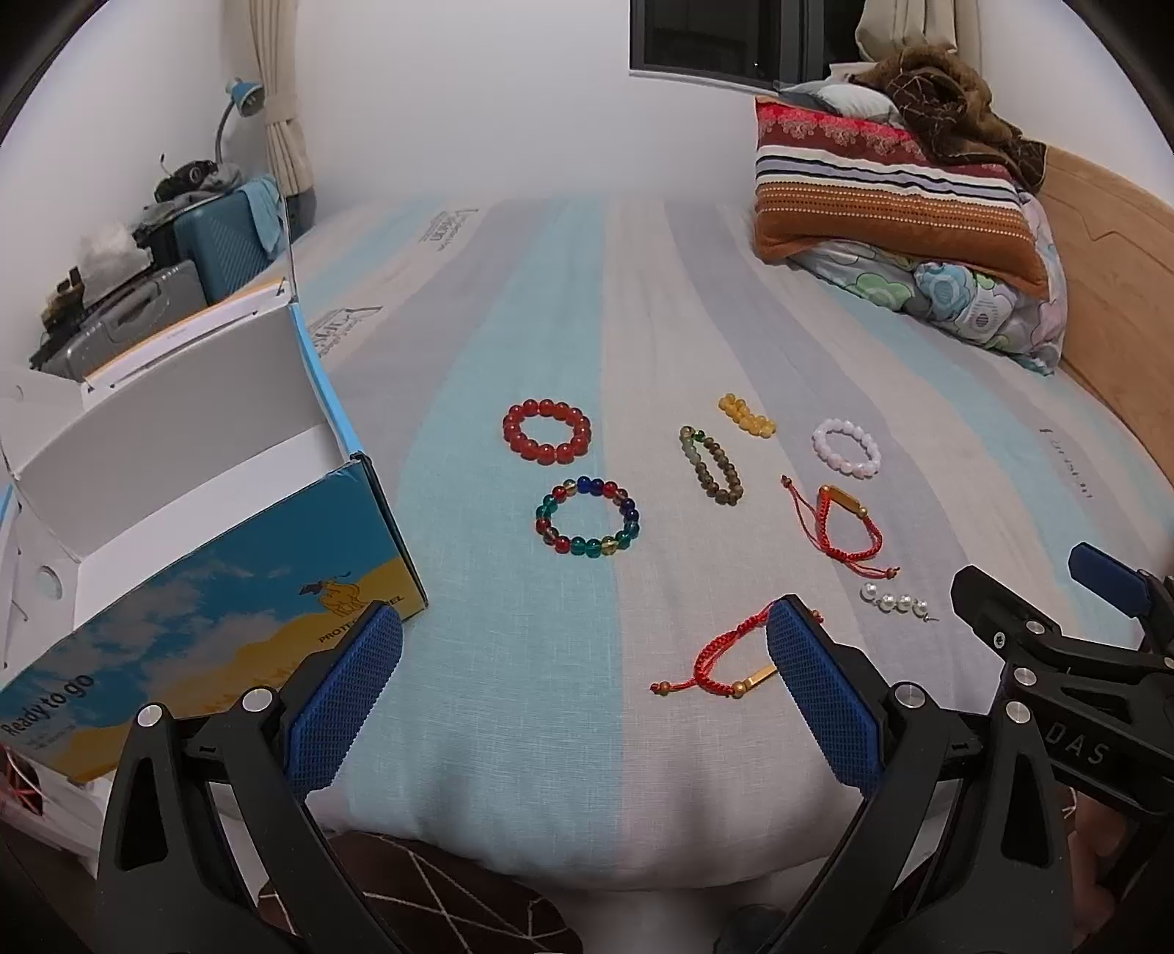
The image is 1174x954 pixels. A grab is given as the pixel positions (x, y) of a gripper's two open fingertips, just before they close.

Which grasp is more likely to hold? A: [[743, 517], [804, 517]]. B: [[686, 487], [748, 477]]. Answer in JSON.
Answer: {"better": "B", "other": "misses"}

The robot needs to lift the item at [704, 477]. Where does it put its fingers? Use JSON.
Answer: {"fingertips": [[674, 478], [754, 475]]}

